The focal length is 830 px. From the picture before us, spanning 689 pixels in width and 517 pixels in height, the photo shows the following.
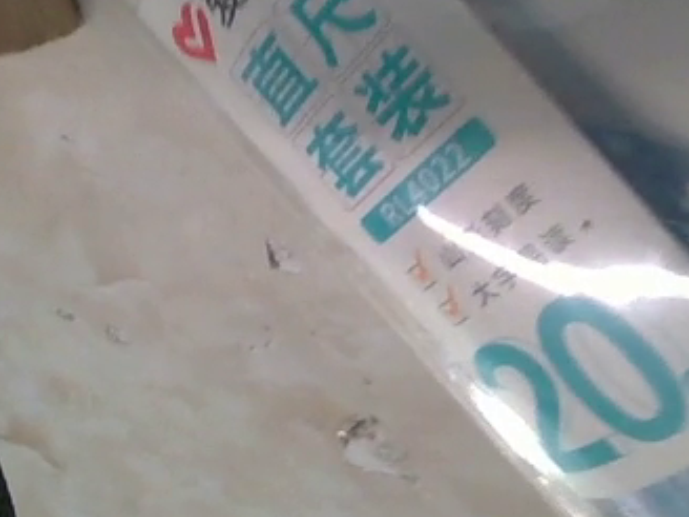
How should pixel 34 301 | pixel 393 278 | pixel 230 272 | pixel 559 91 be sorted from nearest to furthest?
1. pixel 559 91
2. pixel 393 278
3. pixel 230 272
4. pixel 34 301

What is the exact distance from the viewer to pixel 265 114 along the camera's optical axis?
0.14m

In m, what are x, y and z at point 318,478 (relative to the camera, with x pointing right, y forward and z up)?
(-0.005, 0.179, -0.045)

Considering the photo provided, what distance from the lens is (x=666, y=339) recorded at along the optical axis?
0.12m

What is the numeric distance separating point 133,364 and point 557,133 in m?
0.12

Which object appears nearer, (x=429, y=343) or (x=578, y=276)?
(x=578, y=276)

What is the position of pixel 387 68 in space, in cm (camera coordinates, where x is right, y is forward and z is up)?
(0.7, 12.5, 2.9)

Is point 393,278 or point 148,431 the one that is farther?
point 148,431

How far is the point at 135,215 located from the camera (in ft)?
0.56

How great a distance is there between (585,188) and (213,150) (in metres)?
0.07

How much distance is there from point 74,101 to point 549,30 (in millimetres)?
97

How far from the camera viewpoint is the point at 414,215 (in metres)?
0.13

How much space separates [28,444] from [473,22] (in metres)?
0.17

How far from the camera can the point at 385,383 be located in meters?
0.16

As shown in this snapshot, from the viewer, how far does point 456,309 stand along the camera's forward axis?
5.42 inches

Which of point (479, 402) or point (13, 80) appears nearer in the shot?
point (479, 402)

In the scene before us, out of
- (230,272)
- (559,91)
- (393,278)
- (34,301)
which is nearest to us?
(559,91)

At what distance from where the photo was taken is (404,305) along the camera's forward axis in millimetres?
144

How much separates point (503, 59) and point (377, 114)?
2.3 cm

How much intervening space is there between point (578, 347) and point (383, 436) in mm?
50

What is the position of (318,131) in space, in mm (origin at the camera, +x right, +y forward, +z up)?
(-4, 137, 21)

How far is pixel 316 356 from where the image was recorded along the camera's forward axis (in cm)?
16.2

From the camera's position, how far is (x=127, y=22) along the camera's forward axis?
14.8 cm
